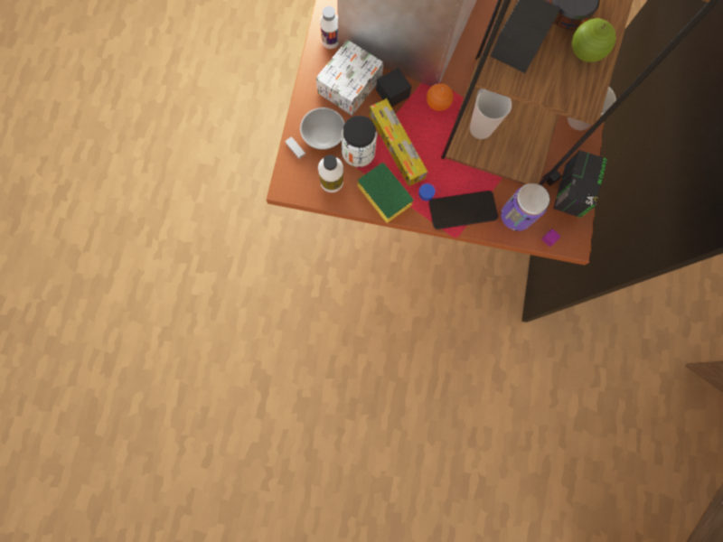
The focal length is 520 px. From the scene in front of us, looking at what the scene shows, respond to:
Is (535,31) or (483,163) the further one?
(483,163)

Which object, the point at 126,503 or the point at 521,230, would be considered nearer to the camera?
the point at 521,230

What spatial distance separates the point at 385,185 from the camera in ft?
3.832

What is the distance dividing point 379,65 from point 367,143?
0.736 feet

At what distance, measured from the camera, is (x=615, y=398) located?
6.387ft

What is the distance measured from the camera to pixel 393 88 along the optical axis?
120.7cm

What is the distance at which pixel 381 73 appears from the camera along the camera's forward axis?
1.245 meters

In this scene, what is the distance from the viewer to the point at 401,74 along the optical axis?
1215 mm

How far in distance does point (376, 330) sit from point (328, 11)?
1146 mm

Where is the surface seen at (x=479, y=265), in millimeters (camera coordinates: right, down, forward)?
(461, -23, 2045)

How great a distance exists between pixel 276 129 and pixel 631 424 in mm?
1781

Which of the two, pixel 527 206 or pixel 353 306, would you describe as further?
pixel 353 306

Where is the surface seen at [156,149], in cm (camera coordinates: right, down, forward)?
(-82.9, -49.2, 211.8)

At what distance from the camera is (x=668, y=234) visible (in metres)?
1.103

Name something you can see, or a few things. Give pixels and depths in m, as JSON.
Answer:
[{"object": "sponge", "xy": [385, 191], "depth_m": 1.165}, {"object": "bottle", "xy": [329, 27], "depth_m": 1.206}, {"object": "box", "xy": [349, 77], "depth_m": 1.194}]

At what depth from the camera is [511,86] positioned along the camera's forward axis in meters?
0.918

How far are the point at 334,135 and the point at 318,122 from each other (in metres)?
0.051

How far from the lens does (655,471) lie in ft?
6.216
